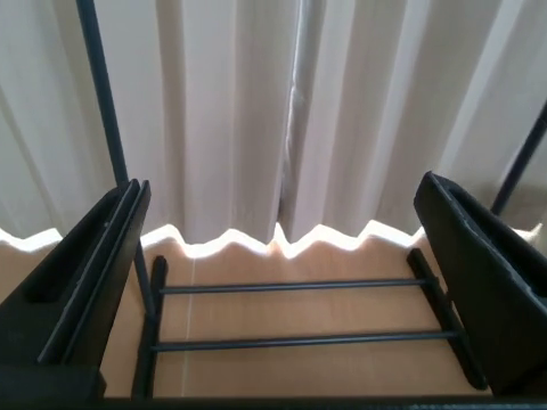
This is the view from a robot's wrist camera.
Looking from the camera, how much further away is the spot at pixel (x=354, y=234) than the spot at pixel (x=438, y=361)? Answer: Approximately 27 cm
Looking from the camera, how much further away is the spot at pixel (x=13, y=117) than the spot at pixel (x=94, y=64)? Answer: Approximately 29 cm
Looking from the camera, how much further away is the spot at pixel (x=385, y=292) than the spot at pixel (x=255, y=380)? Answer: Approximately 22 cm
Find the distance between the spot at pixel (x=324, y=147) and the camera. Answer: Approximately 97 cm
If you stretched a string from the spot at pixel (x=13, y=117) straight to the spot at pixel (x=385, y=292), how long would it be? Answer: Approximately 103 cm
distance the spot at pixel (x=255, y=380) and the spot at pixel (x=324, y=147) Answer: Approximately 59 cm
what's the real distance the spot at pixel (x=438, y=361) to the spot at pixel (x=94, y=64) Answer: Approximately 94 cm
